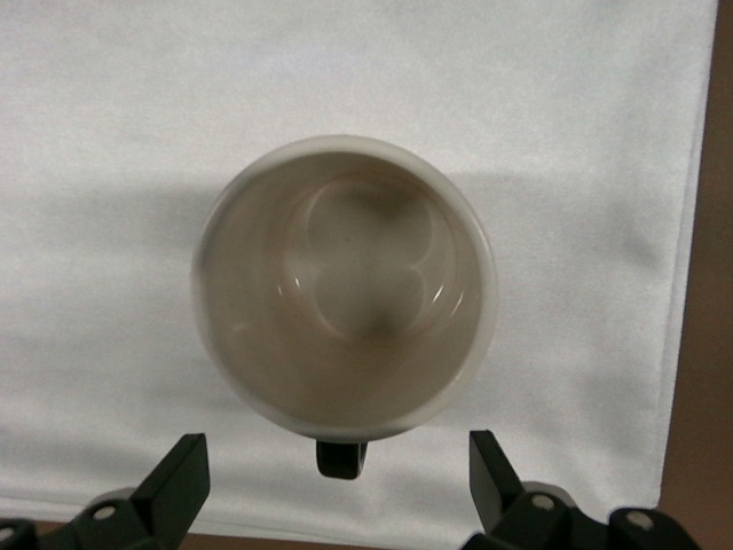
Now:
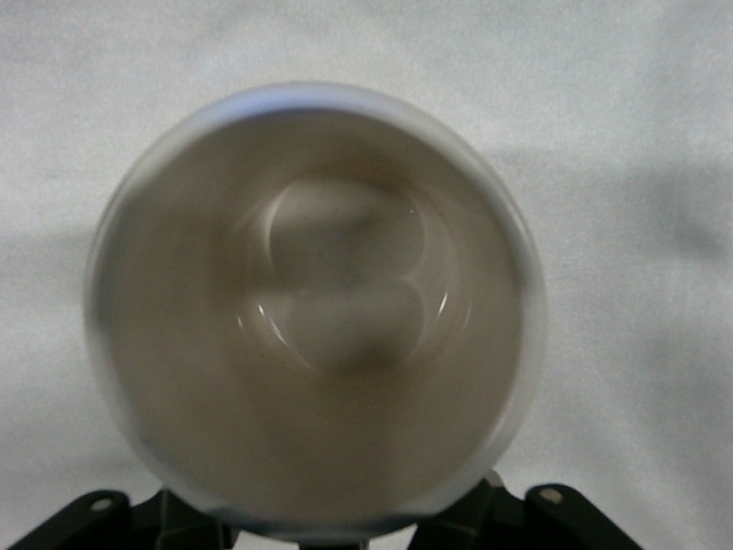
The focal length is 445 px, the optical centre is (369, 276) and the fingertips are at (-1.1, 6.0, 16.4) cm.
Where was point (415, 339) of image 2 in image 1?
[414, 315]
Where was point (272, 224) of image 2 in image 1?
[311, 212]
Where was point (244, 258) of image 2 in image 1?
[287, 238]
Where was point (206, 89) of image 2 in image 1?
[264, 83]
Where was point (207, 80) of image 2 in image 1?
[265, 76]
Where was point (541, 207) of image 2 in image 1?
[521, 208]
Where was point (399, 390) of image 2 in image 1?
[397, 351]
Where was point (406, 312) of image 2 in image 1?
[410, 293]
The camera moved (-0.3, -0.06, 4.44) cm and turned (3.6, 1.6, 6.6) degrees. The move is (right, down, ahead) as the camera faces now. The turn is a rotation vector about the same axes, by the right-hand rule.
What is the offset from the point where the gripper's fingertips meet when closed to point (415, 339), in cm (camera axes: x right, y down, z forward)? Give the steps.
Match in image 1: (414, 315)
Lens distortion: small
With the camera's turn undone = (414, 315) rotated by (-3.6, -1.6, -6.6) degrees = (408, 338)
Shift in x = 408 − 415 = -7 px, too small to triangulate
Estimated depth ≈ 17.0 cm
Right of the camera = (x − centre x) × depth / focal length = (415 − 369) × 17.0 / 445 = 1.8 cm
Down from the camera = (y − centre y) × depth / focal length = (339 − 276) × 17.0 / 445 = 2.4 cm
From the fingertips = (right, down, depth) − fingertips = (1.8, 2.4, 17.0) − (-1.1, 6.0, 16.4) = (2.9, -3.6, 0.6) cm
If I closed now, would that point be between the fingertips? no
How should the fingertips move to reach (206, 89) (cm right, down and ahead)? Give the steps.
Match in image 1: (264, 83)
Lens distortion: small
With the camera's turn undone = (264, 83) rotated by (-3.6, -1.6, -6.6) degrees = (234, 128)
Shift in y = 128 − 89 = 39 px
Pixels from centre = 128 − 276 = -148 px
Depth = (focal length × move down − pixels from centre × move ahead) / shift = (445 × (-0.06) − (-148) × 4.44) / 39 = (-26.7 − (-657.12)) / 39 = 630.42 / 39 = 16.2 cm
Right of the camera = (x − centre x) × depth / focal length = (206 − 369) × 16.2 / 445 = -5.9 cm
Down from the camera = (y − centre y) × depth / focal length = (89 − 276) × 16.2 / 445 = -6.8 cm
From the fingertips = (right, down, depth) − fingertips = (-5.9, -6.8, 16.2) − (-1.1, 6.0, 16.4) = (-4.8, -12.8, -0.2) cm
If I closed now, would that point be between the fingertips? no
